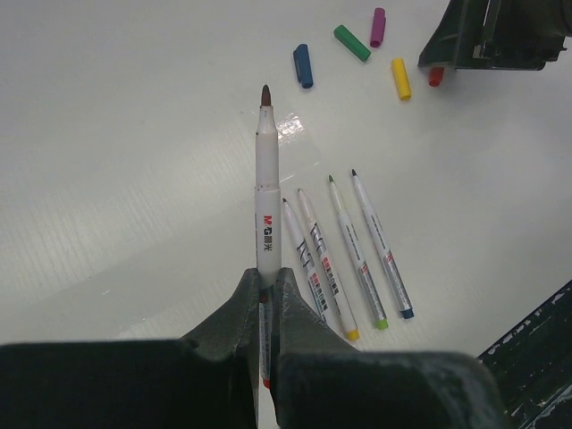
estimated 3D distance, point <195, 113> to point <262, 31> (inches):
4
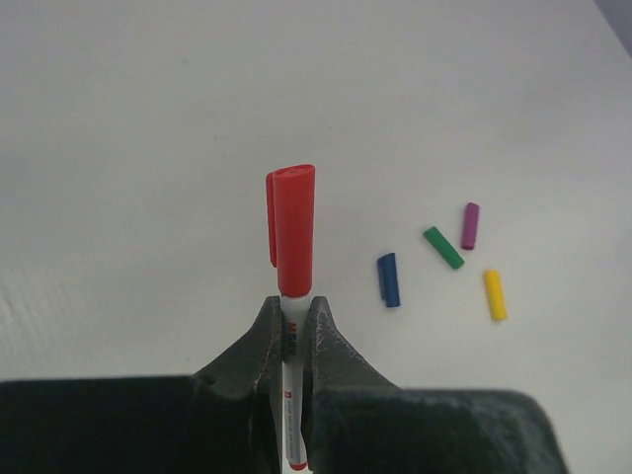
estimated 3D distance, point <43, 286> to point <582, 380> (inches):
16
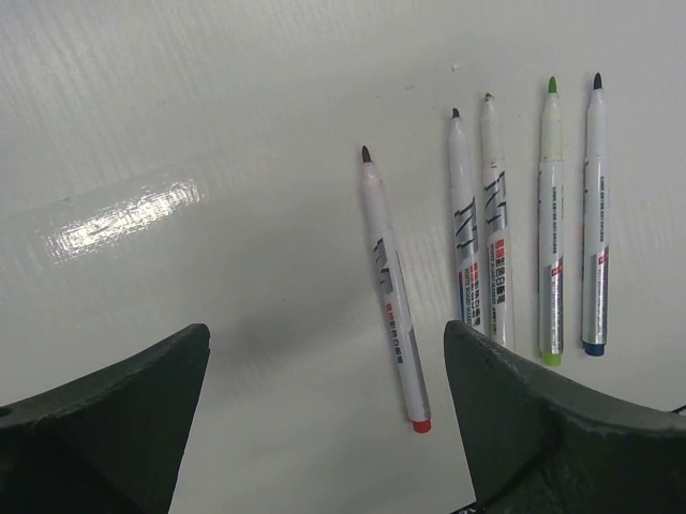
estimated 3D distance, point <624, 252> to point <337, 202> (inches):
6
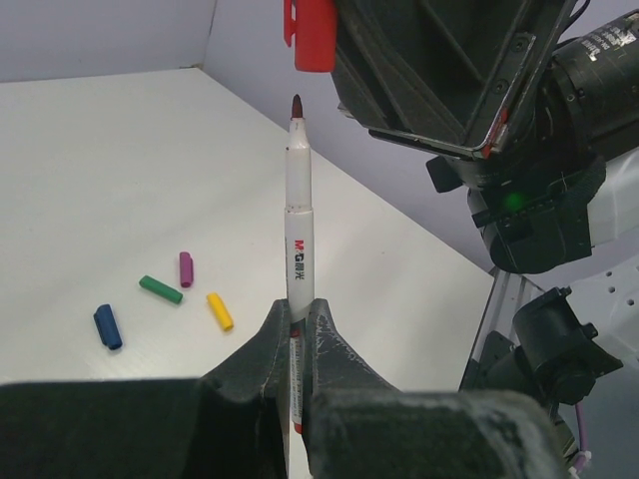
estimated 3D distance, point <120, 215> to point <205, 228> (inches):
4
